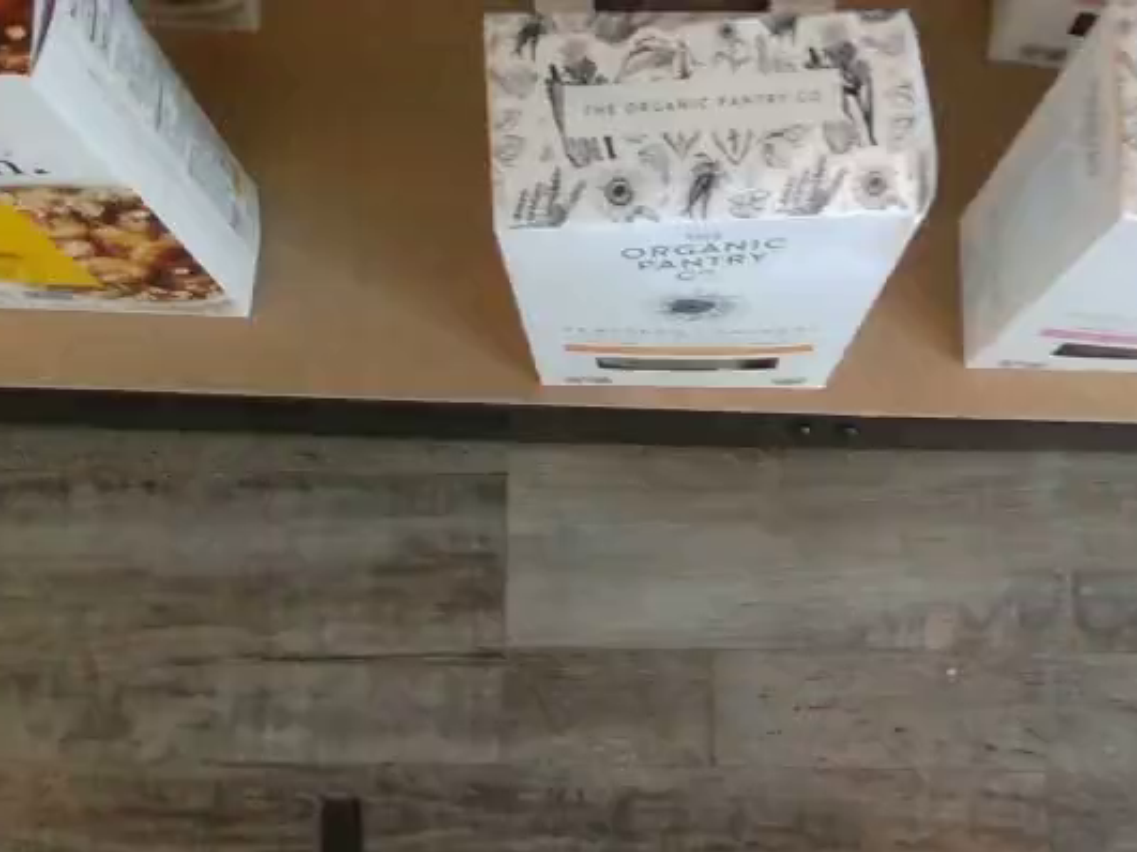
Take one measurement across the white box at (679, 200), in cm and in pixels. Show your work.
Real size ≈ 12.1 cm
Endpoints: (496, 202), (931, 199)
Size in the image = sqrt((931 - 496)^2 + (202 - 199)^2) = 435 px
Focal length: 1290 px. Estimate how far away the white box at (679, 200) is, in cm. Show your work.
Depth = focal length * real size / size in the image = 1290 * 12.1 / 435 = 35.9 cm
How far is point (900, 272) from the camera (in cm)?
54.6
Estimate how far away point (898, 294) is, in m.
0.545
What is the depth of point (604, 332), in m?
0.456
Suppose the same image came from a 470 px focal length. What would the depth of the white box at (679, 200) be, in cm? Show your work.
Depth = focal length * real size / size in the image = 470 * 12.1 / 435 = 13.1 cm
